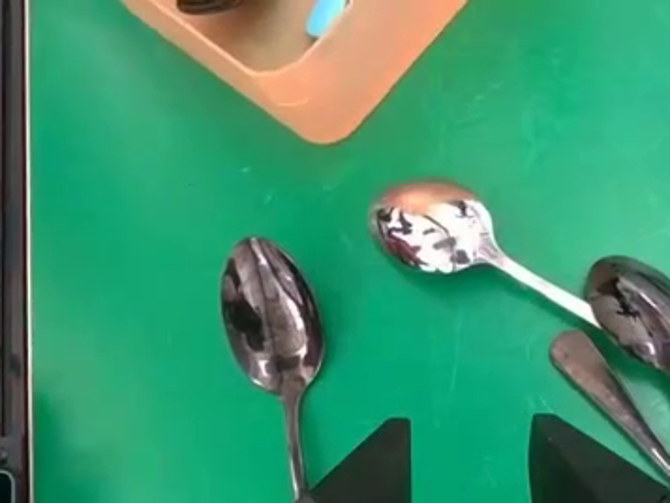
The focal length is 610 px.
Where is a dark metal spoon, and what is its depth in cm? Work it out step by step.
Pixel: (271, 312)
Opposite edges: (248, 375), (323, 350)
Apparent size = √((323 - 248)² + (375 - 350)²) = 79 px
Actual size ≈ 3.4 cm
Depth = focal length · actual size / apparent size = 610 · 3.4 / 79 = 26.3 cm
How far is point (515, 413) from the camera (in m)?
0.249
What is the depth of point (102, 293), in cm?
30.3
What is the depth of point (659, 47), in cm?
27.0
